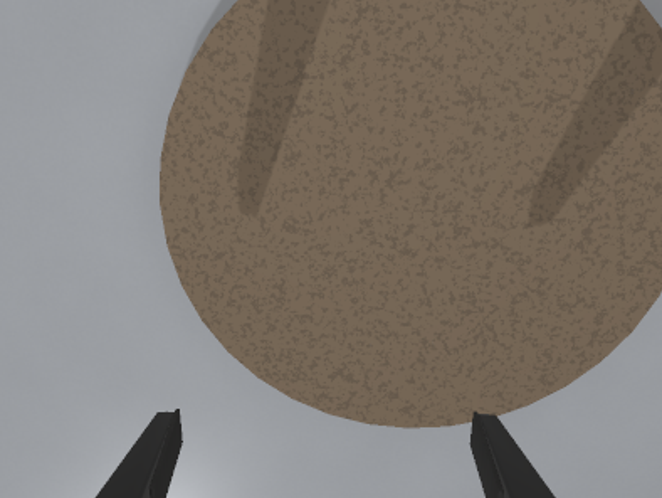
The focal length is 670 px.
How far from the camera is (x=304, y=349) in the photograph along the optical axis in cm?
14.4

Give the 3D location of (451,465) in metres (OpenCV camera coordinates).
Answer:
(0.028, 0.051, 0.160)

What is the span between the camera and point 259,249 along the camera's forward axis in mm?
135

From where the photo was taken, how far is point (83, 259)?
5.56 inches

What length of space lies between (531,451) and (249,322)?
7.3 cm

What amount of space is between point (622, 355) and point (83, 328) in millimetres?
118

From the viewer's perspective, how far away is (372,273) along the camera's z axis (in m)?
0.137

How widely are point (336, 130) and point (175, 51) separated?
1.32 inches

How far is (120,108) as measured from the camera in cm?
12.9

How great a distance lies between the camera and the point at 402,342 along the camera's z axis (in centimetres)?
14.3

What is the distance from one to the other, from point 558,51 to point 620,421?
86mm

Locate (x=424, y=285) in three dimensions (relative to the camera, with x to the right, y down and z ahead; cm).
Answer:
(1.9, 0.7, 13.8)

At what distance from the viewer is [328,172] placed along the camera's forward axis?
12.9 cm

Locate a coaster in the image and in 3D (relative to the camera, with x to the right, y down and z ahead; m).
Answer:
(429, 172), at (0.019, -0.015, 0.128)

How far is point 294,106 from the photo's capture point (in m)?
0.124
